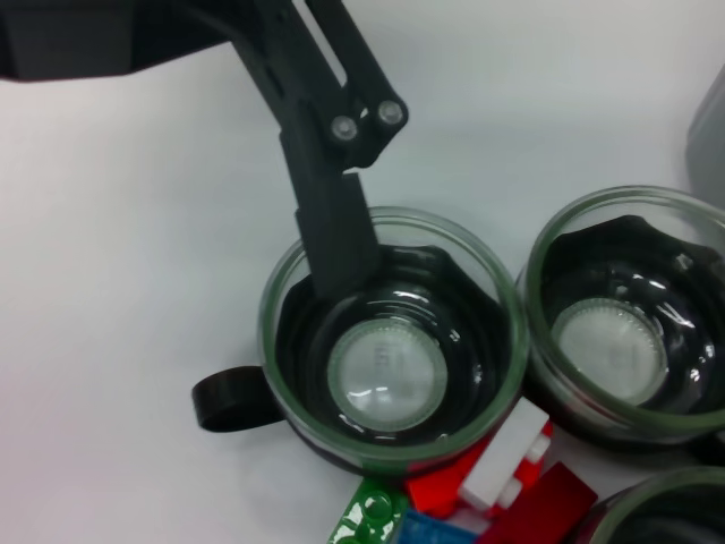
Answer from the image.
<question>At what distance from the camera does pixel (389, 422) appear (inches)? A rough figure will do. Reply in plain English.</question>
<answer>From the lens, pixel (389, 422) is about 9 in away.</answer>
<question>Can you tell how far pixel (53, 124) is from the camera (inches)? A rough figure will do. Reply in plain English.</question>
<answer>The distance between the lens and pixel (53, 124) is 11 in.</answer>
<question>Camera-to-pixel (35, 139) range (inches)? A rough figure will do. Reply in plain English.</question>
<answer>The camera sees pixel (35, 139) at a depth of 10 in.</answer>
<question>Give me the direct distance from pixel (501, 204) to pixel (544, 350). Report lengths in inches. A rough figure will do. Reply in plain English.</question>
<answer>The segment joining pixel (501, 204) and pixel (544, 350) has a length of 3 in.</answer>
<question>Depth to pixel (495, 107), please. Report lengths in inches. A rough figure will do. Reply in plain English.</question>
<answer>The distance from the camera to pixel (495, 107) is 11 in.</answer>
